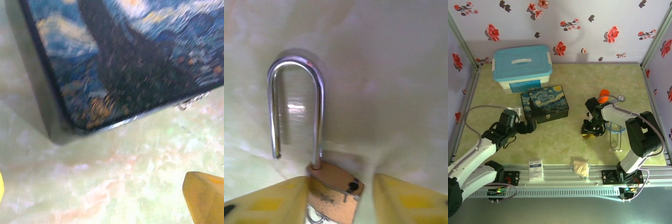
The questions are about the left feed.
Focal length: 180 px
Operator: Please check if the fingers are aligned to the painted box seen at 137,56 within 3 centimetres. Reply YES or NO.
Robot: NO
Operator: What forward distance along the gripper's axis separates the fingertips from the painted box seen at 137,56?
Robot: Estimated 7.0 centimetres.
